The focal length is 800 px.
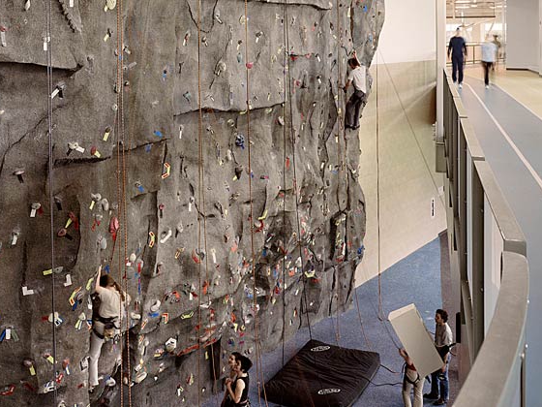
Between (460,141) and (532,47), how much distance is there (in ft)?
78.1

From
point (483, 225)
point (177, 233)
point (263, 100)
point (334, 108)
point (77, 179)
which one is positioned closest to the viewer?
point (483, 225)

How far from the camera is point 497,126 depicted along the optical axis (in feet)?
35.3

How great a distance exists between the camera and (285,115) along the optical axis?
1128 cm

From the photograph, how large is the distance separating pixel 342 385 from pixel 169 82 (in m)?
4.98

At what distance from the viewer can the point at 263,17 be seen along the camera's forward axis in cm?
1004

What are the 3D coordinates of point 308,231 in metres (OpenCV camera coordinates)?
(0.58, 0.43, 12.60)

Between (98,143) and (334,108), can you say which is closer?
(98,143)

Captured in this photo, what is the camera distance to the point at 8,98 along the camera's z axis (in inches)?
223

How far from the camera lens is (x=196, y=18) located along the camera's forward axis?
27.4ft

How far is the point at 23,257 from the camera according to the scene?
239 inches

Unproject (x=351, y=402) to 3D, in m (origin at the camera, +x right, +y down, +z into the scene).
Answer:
(1.02, 2.53, 10.23)

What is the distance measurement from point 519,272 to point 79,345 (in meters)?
5.78

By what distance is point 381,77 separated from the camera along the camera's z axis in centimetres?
1566

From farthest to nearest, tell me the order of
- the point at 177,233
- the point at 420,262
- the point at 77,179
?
the point at 420,262, the point at 177,233, the point at 77,179

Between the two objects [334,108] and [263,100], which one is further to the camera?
[334,108]

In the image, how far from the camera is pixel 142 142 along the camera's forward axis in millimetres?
7261

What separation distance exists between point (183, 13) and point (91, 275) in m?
2.88

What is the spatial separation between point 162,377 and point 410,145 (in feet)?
31.2

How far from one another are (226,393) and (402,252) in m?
9.14

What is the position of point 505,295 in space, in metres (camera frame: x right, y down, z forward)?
(0.42, 0.16, 1.46)

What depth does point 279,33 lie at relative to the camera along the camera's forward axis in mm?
10516

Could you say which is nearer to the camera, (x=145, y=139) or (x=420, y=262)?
(x=145, y=139)
